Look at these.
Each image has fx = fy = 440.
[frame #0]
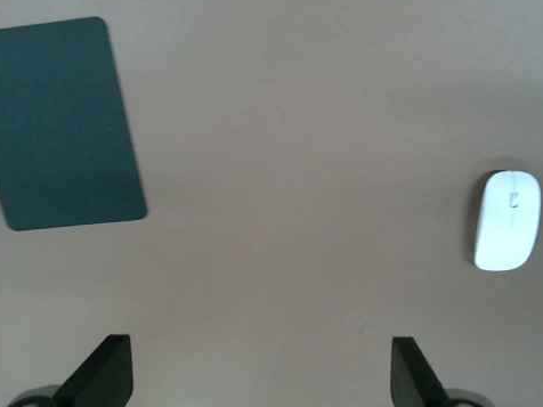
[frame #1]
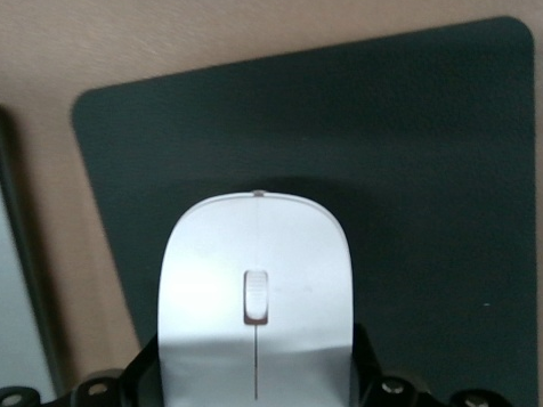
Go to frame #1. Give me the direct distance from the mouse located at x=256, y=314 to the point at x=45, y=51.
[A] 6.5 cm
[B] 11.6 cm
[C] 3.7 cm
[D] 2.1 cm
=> [B] 11.6 cm
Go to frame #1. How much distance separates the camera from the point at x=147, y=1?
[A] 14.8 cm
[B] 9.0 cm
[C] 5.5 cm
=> [A] 14.8 cm
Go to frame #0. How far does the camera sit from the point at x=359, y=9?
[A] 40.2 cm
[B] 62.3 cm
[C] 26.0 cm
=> [A] 40.2 cm
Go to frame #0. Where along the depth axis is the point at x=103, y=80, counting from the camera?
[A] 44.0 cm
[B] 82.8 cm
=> [A] 44.0 cm
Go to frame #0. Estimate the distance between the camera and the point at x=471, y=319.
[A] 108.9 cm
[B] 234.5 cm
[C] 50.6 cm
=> [C] 50.6 cm
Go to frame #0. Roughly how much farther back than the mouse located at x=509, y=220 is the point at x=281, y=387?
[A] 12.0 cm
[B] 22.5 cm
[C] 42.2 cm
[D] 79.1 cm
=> [A] 12.0 cm
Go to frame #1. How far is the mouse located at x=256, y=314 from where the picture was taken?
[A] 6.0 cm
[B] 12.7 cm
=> [B] 12.7 cm
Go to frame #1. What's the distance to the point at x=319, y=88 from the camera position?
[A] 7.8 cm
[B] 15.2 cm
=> [B] 15.2 cm
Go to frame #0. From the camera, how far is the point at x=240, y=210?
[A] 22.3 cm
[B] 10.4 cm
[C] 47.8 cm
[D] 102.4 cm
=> [C] 47.8 cm
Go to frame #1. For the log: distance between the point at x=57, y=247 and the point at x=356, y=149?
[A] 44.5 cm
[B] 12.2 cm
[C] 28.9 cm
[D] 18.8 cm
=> [B] 12.2 cm
